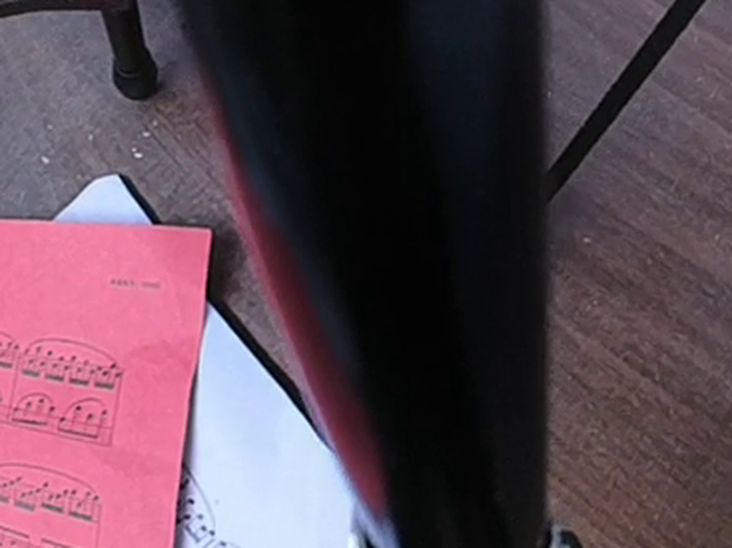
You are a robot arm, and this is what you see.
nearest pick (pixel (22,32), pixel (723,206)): pixel (723,206)
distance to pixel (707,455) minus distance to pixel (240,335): -2 in
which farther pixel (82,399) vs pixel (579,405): pixel (82,399)
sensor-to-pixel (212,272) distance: 9 in
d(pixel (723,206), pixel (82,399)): 9 in
